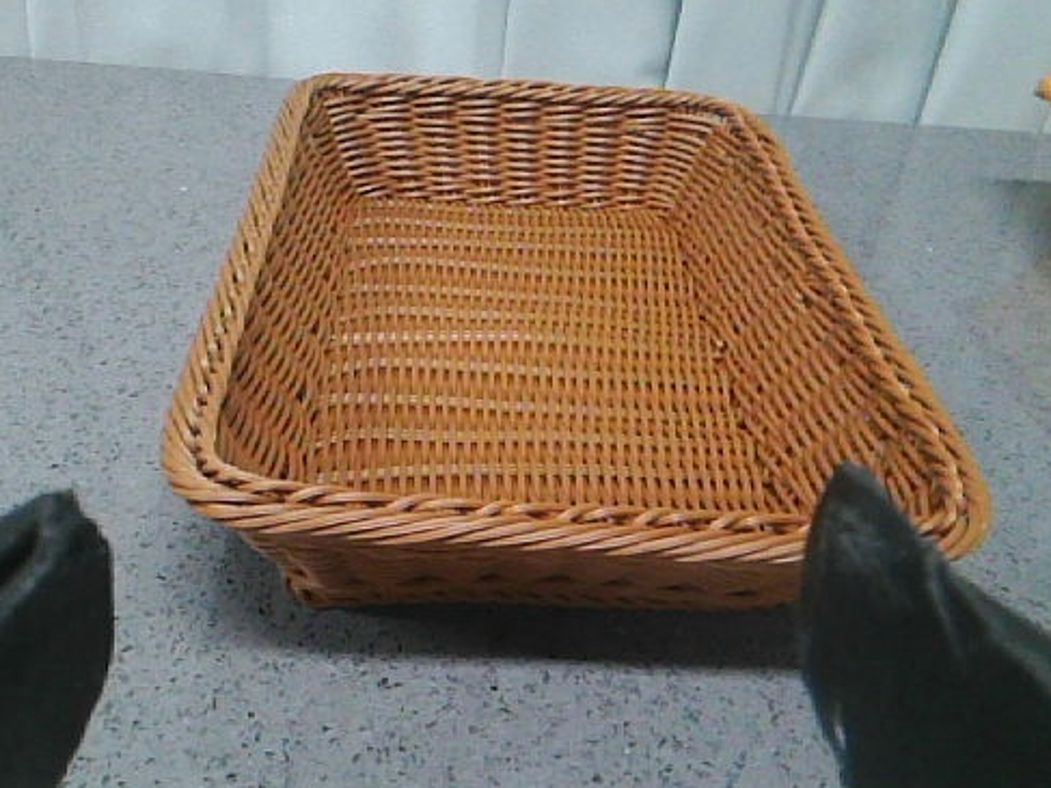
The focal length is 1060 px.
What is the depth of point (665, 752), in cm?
30.3
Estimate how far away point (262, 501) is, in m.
0.278
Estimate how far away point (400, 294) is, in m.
0.480
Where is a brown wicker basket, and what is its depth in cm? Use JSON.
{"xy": [542, 340], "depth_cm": 46.0}
